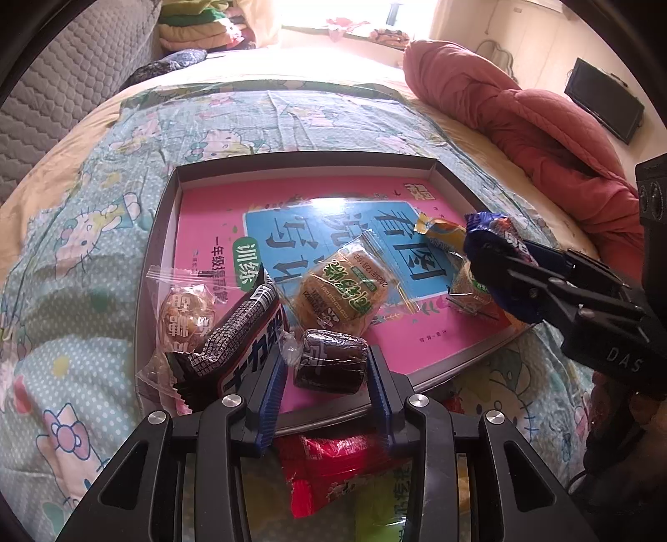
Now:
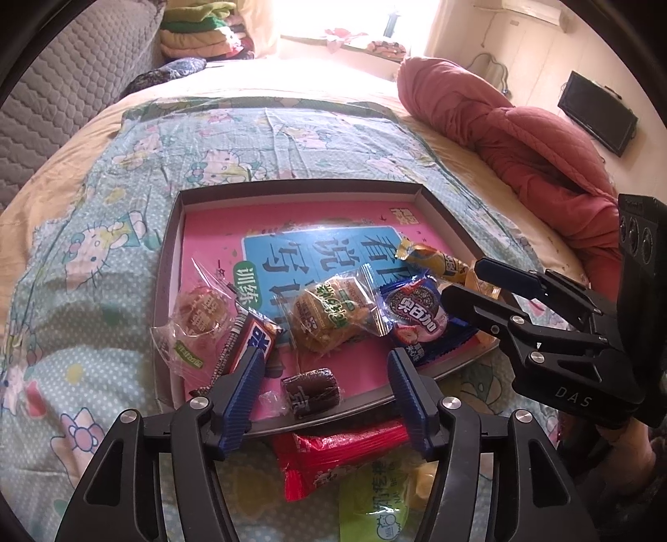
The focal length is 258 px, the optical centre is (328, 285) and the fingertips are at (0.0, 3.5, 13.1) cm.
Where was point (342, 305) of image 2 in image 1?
[361, 286]
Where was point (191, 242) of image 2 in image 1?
[188, 219]
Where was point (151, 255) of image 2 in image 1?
[144, 235]
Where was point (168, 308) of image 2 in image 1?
[158, 289]
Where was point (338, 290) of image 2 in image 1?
[350, 268]
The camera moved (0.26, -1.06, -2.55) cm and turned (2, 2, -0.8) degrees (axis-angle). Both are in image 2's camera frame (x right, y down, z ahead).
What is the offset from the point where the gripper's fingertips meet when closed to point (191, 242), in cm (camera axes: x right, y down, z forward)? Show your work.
Match in image 1: (188, 219)
Lens distortion: too large to triangulate
Estimated depth ≈ 21.3 cm
Right of the camera ≈ -12.7 cm
Down from the camera ≈ -4.1 cm
Offset = (right, down, depth) - fingertips = (-12.7, -4.1, 21.3) - (0.0, 3.5, 13.1) = (-12.7, -7.6, 8.2) cm
Between the fingers? no
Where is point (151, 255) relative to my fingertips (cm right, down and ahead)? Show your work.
Match in image 1: (144, 235)
Lens distortion: too large to triangulate
Estimated depth ≈ 19.7 cm
Right of the camera ≈ -16.3 cm
Down from the camera ≈ -2.8 cm
Offset = (right, down, depth) - fingertips = (-16.3, -2.8, 19.7) - (0.0, 3.5, 13.1) = (-16.3, -6.3, 6.6) cm
Between the fingers? no
